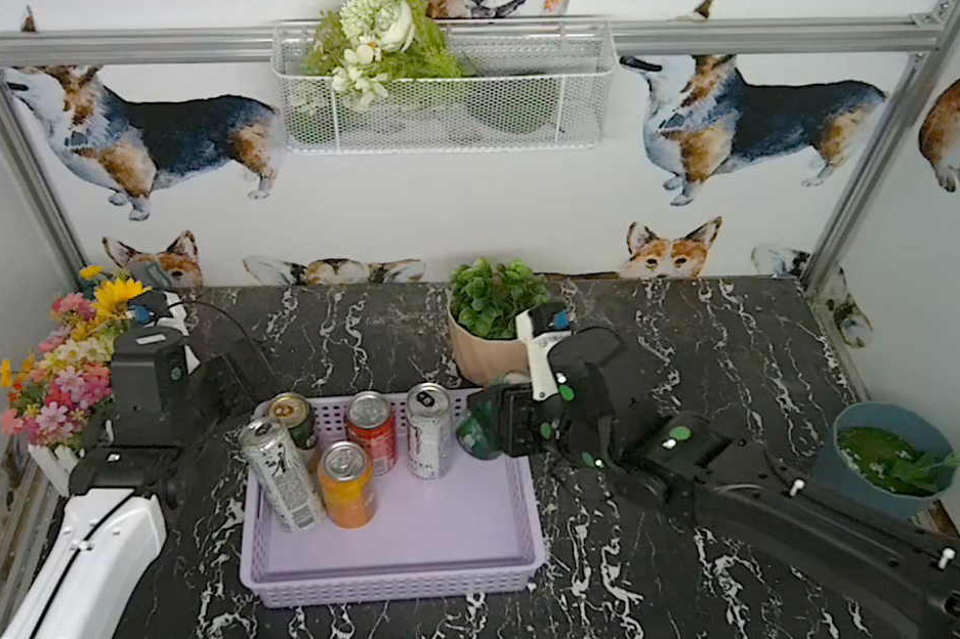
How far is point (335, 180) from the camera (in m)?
1.130
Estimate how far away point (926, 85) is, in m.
0.987
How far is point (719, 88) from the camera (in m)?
1.034
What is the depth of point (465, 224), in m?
1.198
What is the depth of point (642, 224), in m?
1.201
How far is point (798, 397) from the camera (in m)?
1.101
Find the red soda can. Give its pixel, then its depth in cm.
(370, 422), 94.3 cm
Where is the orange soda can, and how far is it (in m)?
(346, 479), 0.895 m
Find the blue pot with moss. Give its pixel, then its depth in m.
(933, 450), 0.915 m
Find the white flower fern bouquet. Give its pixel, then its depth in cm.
(383, 33), 78.9 cm
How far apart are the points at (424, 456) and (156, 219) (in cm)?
56.8
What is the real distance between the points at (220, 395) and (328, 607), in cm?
31.1
